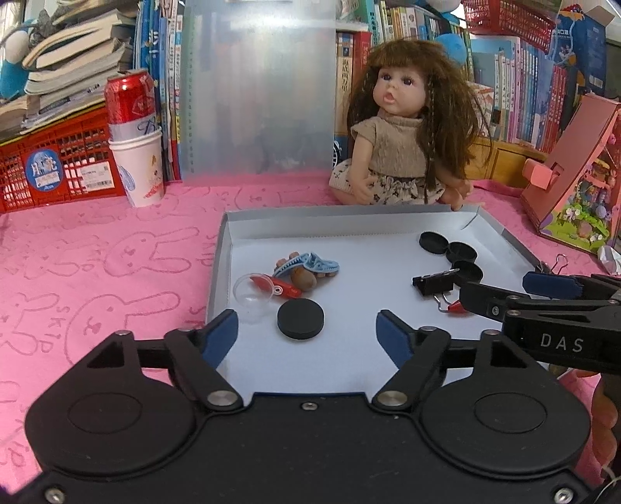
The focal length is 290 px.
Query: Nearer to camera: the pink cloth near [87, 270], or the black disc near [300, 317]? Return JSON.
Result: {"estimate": "black disc"}
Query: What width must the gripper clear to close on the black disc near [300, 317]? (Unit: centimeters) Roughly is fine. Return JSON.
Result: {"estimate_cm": 3}
